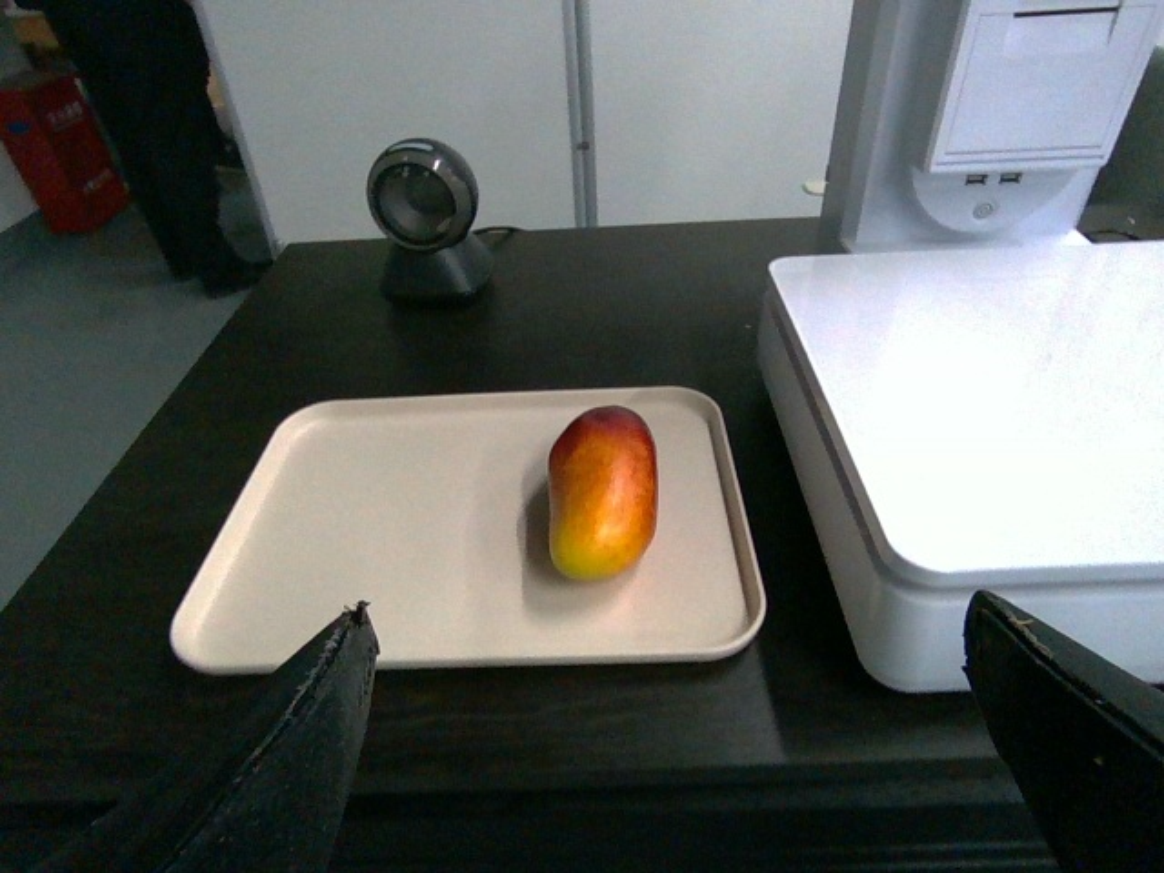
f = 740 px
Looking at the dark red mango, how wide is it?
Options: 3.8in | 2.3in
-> 2.3in
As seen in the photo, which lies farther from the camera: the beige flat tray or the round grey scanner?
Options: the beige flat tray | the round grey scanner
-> the round grey scanner
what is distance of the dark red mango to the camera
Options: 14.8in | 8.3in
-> 14.8in
